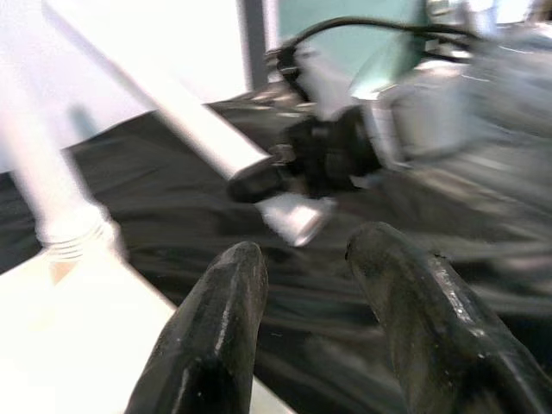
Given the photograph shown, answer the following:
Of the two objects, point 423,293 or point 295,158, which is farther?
point 295,158

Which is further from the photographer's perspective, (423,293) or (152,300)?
(152,300)

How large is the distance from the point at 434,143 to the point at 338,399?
0.547 ft

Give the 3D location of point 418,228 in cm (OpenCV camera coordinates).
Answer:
(13.7, 2.0, 34.3)

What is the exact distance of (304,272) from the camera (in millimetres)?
299

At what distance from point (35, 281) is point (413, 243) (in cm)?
31.7

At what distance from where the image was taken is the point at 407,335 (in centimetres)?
6.9

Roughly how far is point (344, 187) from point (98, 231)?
0.650ft

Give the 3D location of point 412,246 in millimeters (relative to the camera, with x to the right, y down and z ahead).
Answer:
(30, 9, 78)

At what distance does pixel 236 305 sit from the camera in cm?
6.8

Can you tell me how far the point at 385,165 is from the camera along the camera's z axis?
0.741ft

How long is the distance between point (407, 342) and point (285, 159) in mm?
194

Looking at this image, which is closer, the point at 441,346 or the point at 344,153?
the point at 441,346

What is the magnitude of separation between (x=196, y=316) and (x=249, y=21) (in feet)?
2.718

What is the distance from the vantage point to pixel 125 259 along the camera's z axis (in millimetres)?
330

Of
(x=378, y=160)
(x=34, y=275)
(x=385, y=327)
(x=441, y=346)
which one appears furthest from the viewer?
(x=34, y=275)

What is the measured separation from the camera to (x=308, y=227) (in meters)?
0.264

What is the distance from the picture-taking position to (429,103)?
194 millimetres

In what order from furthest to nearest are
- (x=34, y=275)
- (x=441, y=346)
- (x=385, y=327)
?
(x=34, y=275), (x=385, y=327), (x=441, y=346)

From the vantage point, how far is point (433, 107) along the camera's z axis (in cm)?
19.5

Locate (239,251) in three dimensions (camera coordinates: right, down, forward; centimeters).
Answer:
(-1.0, 1.1, 8.7)

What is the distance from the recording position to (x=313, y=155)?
243 millimetres

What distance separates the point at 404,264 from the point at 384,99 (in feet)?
0.502
